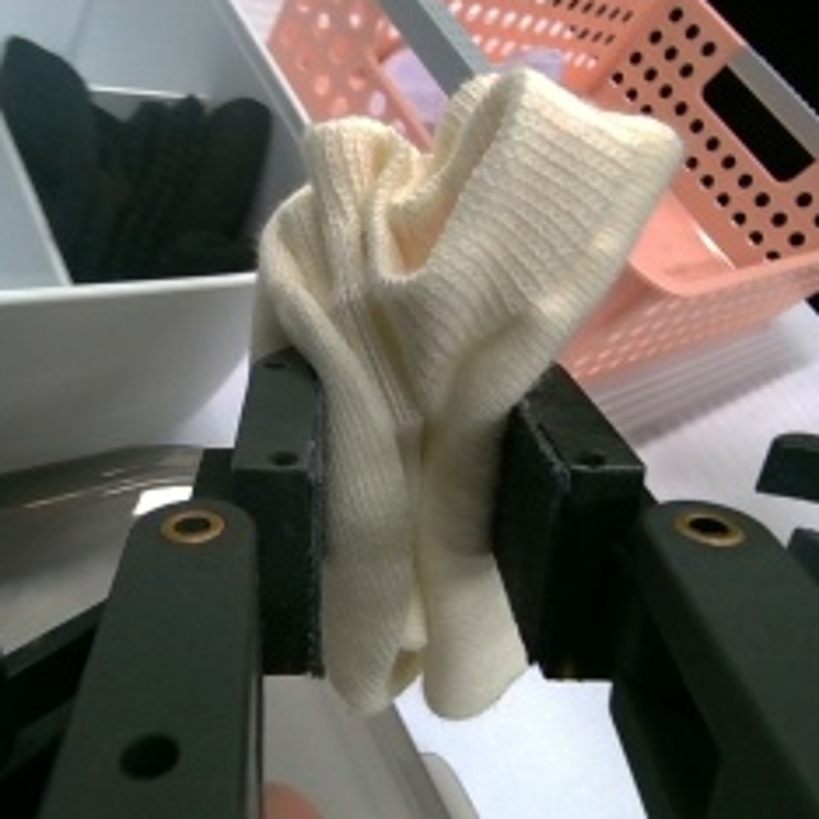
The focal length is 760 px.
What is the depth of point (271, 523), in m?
0.077
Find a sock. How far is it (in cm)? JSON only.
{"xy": [439, 295], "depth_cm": 8.6}
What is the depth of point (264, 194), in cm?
19.1
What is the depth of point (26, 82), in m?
0.166
